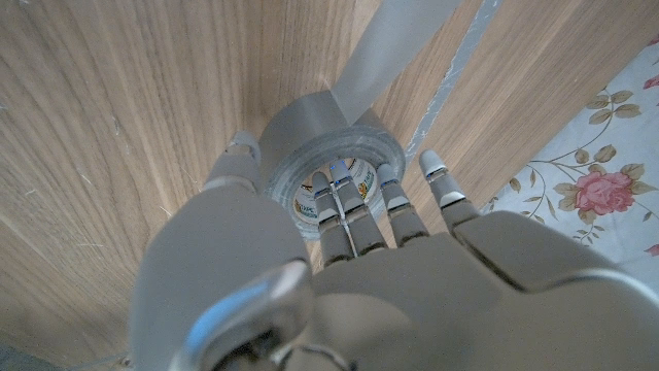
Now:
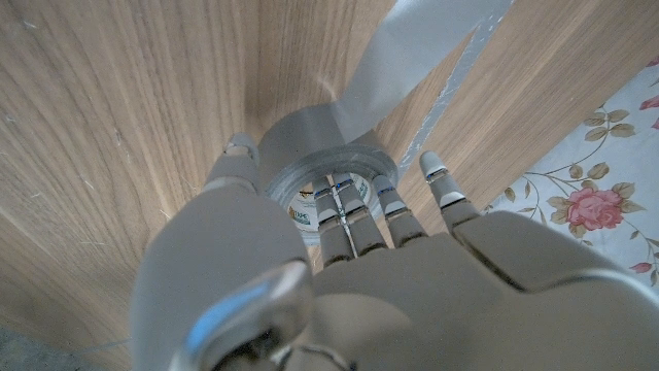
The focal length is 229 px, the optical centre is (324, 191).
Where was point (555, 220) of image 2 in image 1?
[563, 207]
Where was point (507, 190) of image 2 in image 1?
[511, 180]
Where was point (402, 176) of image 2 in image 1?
[407, 165]
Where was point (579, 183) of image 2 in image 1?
[586, 168]
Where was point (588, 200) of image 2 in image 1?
[596, 184]
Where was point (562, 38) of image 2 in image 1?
[565, 15]
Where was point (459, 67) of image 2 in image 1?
[464, 46]
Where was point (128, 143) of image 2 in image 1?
[126, 133]
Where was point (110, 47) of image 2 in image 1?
[107, 26]
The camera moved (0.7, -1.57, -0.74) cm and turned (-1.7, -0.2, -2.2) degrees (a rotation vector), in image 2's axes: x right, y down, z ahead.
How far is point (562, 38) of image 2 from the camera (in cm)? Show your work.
Same point in image 1: (565, 15)
Lens distortion: small, but non-square pixels can throw off triangulation
Estimated depth ≈ 20.8 cm
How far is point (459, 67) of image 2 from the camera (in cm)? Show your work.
Same point in image 1: (464, 46)
Lens distortion: small, but non-square pixels can throw off triangulation
Estimated depth ≈ 19.9 cm
